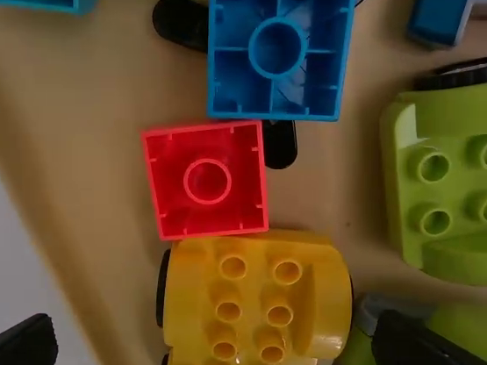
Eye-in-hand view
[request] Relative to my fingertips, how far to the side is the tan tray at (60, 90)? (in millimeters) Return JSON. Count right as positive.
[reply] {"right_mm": -51}
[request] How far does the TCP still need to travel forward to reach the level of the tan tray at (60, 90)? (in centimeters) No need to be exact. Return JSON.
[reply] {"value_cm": 5}
